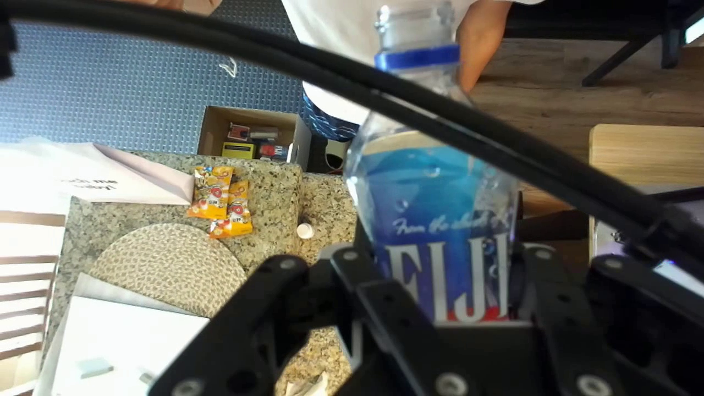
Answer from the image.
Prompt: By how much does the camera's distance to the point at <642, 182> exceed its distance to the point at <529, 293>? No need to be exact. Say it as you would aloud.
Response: seventy-three centimetres

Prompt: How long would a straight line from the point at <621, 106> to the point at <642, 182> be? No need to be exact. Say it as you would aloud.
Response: one hundred seventeen centimetres

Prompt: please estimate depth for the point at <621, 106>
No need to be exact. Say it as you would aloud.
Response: one hundred seventy-eight centimetres

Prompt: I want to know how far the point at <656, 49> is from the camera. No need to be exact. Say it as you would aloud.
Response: one hundred seventy-nine centimetres

